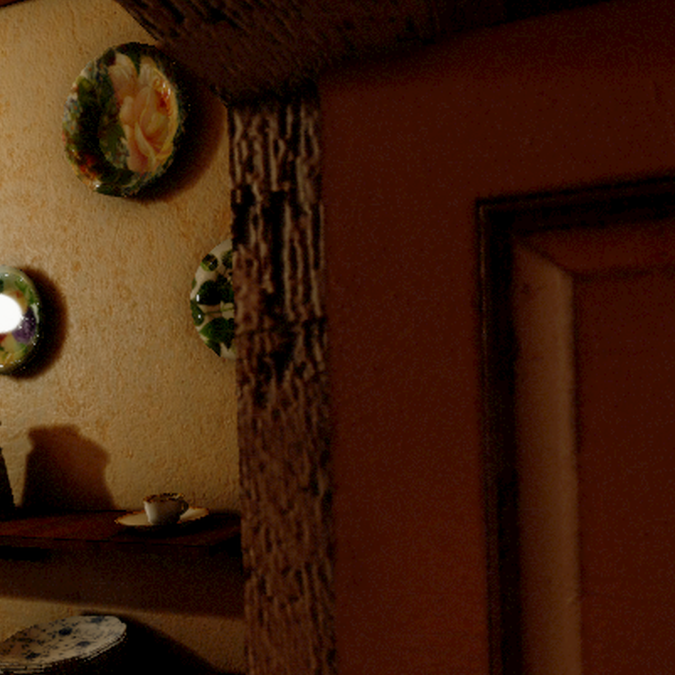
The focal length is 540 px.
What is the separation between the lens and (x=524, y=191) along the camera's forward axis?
1.51 feet

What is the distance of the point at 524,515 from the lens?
1.46 feet

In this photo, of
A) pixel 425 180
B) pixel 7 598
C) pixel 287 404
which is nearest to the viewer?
pixel 425 180

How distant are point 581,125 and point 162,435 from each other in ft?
3.96

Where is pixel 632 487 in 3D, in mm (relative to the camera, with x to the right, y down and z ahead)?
(237, 121, 404)

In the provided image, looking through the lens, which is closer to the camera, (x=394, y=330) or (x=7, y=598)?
(x=394, y=330)

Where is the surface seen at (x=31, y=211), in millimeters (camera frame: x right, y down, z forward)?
(-826, -328, 1592)

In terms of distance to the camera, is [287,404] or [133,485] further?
[133,485]

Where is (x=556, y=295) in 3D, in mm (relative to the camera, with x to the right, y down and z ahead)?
(185, -33, 447)

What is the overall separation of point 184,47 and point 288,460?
1.26ft

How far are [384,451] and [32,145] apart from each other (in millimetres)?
1547

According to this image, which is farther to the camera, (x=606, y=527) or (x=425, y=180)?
(x=425, y=180)

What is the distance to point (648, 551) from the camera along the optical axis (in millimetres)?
394

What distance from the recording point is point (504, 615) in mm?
440

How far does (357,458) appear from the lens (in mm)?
485

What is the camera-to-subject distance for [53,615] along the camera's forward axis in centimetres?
144

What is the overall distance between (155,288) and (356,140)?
1.03 m

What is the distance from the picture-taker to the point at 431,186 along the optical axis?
490 mm

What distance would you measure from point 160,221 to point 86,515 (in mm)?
763

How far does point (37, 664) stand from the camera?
1.14m

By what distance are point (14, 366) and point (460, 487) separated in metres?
1.45

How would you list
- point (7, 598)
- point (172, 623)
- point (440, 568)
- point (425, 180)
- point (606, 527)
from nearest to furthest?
point (606, 527), point (440, 568), point (425, 180), point (172, 623), point (7, 598)

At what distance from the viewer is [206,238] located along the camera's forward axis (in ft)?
4.57
